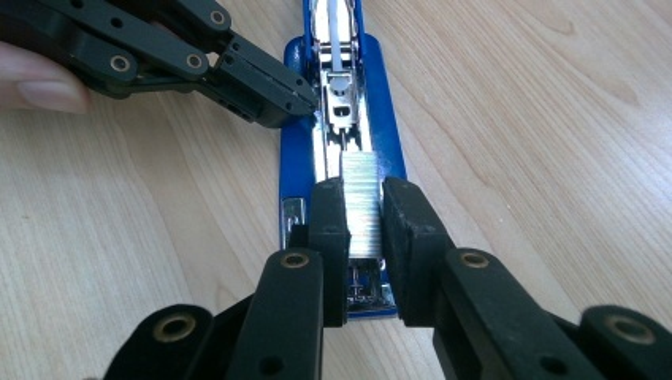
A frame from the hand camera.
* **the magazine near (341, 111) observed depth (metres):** 0.14
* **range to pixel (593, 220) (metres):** 0.16
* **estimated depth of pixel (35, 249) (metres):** 0.15
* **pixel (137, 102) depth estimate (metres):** 0.17
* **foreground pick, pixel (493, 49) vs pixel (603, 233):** pixel (603, 233)
